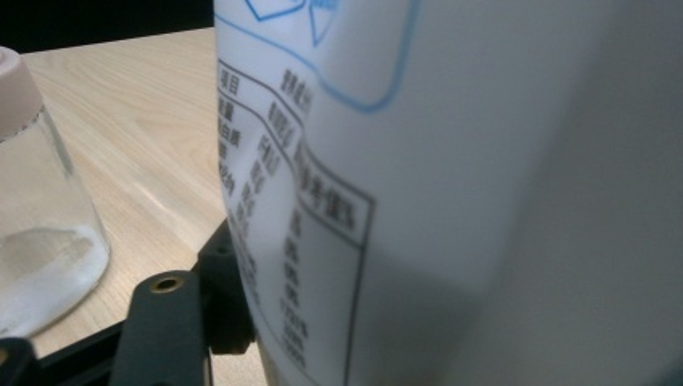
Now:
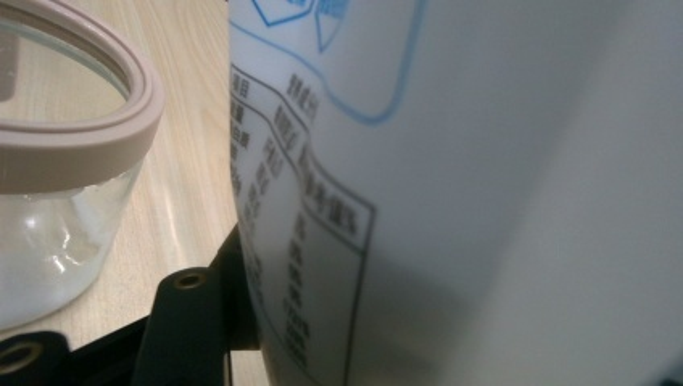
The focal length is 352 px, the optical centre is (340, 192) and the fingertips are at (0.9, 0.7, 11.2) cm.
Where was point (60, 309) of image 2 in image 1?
[76, 306]
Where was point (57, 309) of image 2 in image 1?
[73, 306]
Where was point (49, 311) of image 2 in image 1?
[66, 309]
